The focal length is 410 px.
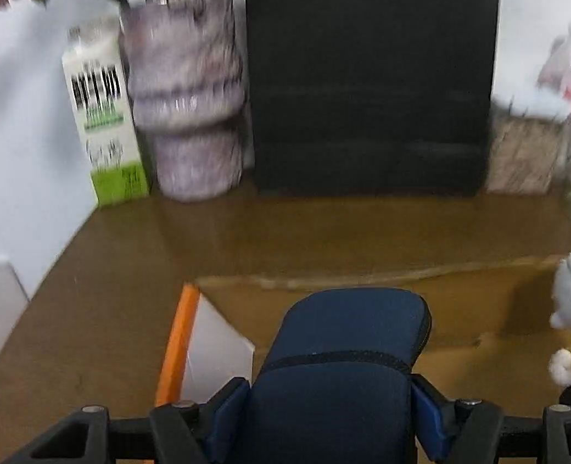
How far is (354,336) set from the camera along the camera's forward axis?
0.146 metres

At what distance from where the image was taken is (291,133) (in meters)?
0.438

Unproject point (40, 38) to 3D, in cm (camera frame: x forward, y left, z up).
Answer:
(48.7, 37.3, 30.1)

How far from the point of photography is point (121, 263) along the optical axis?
397mm

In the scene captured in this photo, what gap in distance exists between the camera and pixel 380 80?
1.308ft

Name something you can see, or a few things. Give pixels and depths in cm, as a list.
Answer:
- dark blue zip case (342,371): 12.8 cm
- open cardboard box (469,355): 26.1 cm
- flower vase (189,96): 41.4 cm
- milk carton (104,113): 45.2 cm
- black paper bag (370,52): 38.5 cm
- jar (518,157): 42.6 cm

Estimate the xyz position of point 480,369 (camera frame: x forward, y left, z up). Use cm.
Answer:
(24.9, -13.4, -9.3)

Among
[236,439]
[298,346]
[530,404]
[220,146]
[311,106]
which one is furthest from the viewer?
[220,146]

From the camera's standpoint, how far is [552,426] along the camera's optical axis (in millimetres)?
73

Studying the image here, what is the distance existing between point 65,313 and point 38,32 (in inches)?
17.20

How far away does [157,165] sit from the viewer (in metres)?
0.491

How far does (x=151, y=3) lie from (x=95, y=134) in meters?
0.182

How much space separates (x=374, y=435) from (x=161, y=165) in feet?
1.444

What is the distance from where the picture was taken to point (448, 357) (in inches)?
10.29

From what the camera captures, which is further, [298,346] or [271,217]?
[271,217]

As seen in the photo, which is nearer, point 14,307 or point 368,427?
point 368,427

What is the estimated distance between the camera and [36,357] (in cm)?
29.6

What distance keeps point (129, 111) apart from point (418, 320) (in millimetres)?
428
